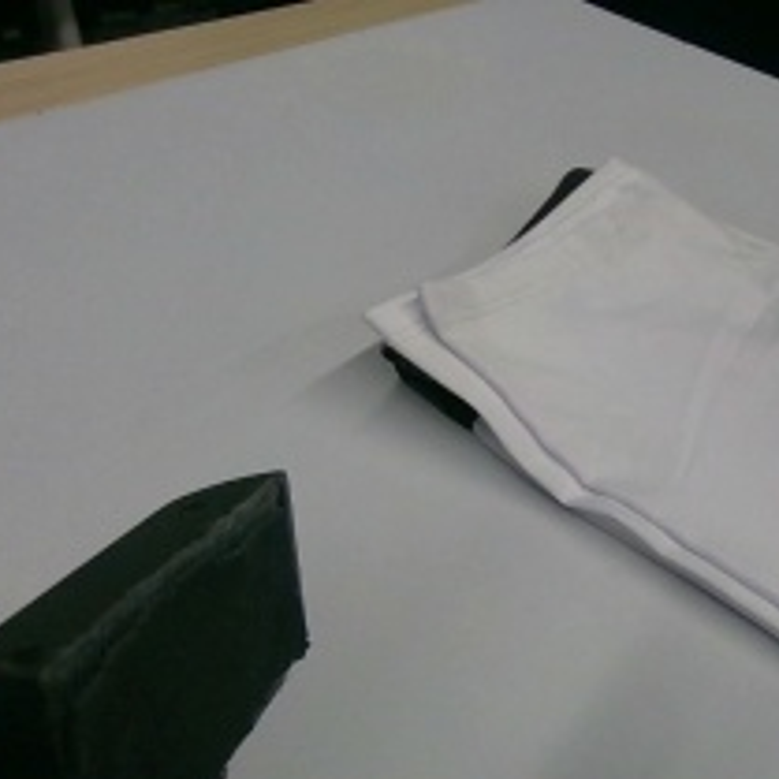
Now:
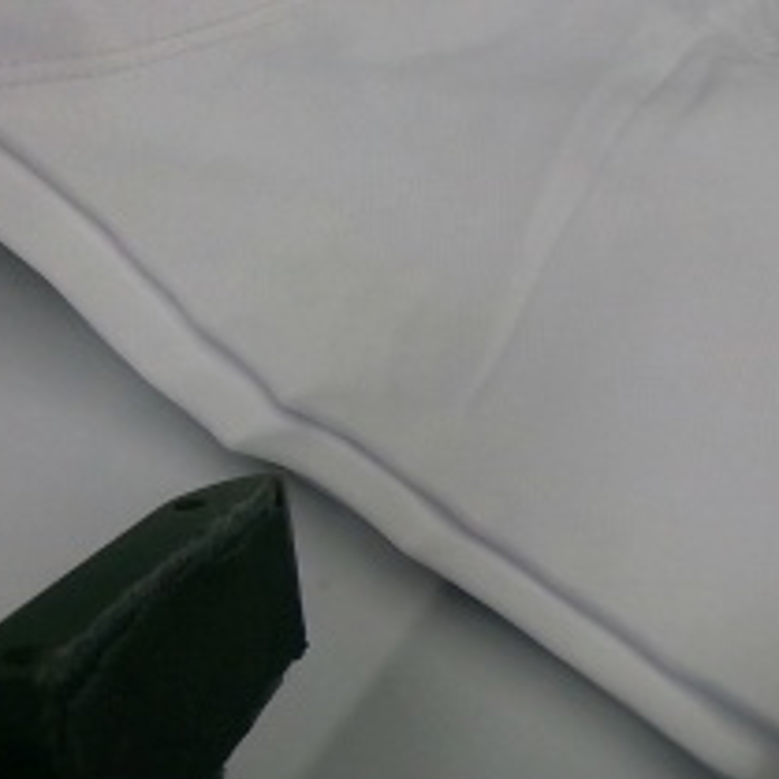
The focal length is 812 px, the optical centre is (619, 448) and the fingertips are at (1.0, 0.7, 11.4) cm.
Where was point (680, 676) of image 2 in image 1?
out of view
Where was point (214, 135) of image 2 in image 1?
[529, 347]
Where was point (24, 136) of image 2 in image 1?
[462, 348]
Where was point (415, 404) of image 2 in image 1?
[650, 487]
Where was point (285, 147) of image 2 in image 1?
[565, 354]
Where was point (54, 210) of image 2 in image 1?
[478, 384]
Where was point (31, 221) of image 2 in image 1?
[469, 389]
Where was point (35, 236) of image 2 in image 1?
[469, 397]
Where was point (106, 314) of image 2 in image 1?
[497, 436]
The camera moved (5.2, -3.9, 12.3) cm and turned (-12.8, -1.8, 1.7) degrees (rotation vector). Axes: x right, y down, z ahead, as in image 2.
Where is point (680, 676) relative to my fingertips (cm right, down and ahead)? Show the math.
In image 1: out of view, so can't triangulate
Depth ~ 12.3 cm
Right of the camera = (x - centre x) * depth / focal length = (680 - 619) * 12.3 / 812 = 0.9 cm
Down from the camera = (y - centre y) * depth / focal length = (676 - 448) * 12.3 / 812 = 3.5 cm
Offset = (right, down, depth) - fingertips = (0.9, 3.5, 12.3) - (1.0, 0.7, 11.4) = (-0.1, 2.8, 0.9) cm
Between the fingers? no
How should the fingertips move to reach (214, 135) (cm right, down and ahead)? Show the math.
In image 1: (529, 347)
Lens distortion: small
Corrected for the turn = (529, 347) rotated by (12.8, 1.8, -1.7) degrees = (545, 157)
Shift in x = 545 - 214 = 331 px
Pixels from centre = 545 - 619 = -74 px
Depth = (focal length * move right - pixels from centre * move ahead) / shift = (812 * 5.2 - (-74) * 12.3) / 331 = (4222.4 - (-910.2)) / 331 = 5132.6 / 331 = 15.5 cm
Right of the camera = (x - centre x) * depth / focal length = (214 - 619) * 15.5 / 812 = -7.7 cm
Down from the camera = (y - centre y) * depth / focal length = (135 - 448) * 15.5 / 812 = -6.0 cm
Offset = (right, down, depth) - fingertips = (-7.7, -6.0, 15.5) - (1.0, 0.7, 11.4) = (-8.7, -6.7, 4.1) cm
Between the fingers? no
